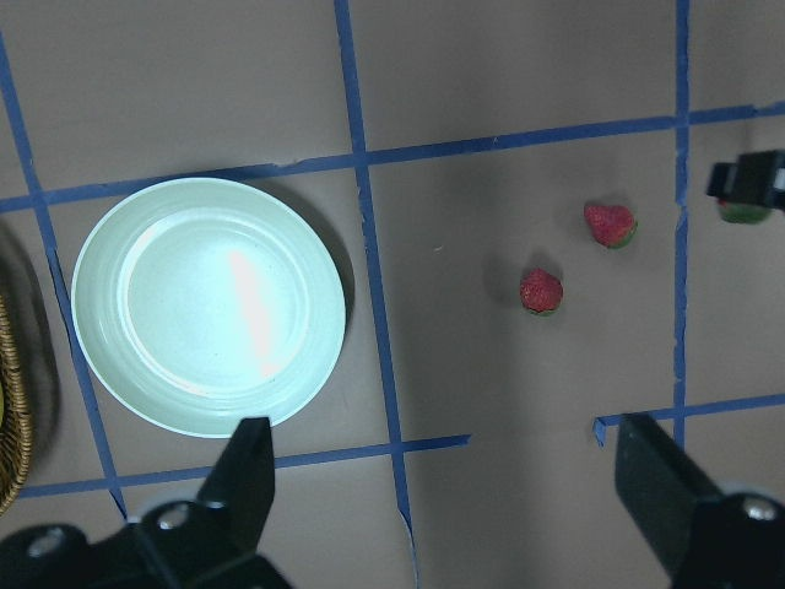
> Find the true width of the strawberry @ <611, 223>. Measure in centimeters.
3.3
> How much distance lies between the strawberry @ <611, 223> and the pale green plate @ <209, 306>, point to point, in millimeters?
304
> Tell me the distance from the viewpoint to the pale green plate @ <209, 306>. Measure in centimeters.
43.8
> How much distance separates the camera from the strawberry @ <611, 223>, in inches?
16.2
